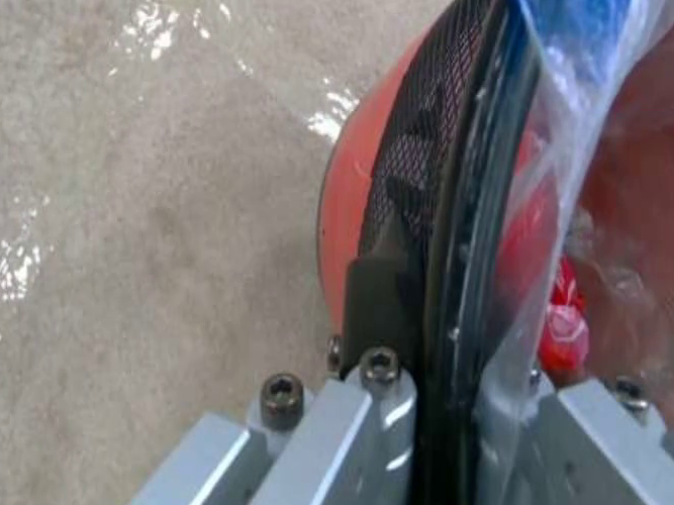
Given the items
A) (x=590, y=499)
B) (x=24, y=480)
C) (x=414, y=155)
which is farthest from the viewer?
(x=24, y=480)

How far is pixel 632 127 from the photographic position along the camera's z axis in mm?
205

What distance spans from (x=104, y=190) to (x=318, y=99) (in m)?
0.187

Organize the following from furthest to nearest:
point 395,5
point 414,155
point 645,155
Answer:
point 395,5 > point 645,155 > point 414,155

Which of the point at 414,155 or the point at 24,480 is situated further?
the point at 24,480

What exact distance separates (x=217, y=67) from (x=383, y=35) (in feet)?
0.490

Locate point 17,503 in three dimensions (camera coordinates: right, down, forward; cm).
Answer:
(-24.1, 14.3, 38.7)

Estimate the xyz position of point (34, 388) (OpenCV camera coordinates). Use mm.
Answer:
(-234, 79, 396)

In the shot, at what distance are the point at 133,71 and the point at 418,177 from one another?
0.369 meters

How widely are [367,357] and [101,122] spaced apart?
1.285 feet

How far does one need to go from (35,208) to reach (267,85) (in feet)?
0.659

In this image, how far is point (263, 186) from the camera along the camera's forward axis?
424mm

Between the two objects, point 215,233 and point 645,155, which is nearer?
point 645,155

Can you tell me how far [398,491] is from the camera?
97 millimetres

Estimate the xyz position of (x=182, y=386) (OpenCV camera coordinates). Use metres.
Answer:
(-0.123, 0.080, 0.404)

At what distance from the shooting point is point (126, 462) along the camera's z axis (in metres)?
0.395

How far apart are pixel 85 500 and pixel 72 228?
0.160 m

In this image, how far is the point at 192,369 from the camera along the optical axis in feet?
1.330

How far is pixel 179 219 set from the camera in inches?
16.37

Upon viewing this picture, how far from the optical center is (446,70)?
122 mm

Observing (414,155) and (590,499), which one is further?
(414,155)

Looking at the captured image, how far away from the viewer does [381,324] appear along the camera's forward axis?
108 mm

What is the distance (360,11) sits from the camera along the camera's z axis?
44.8 cm
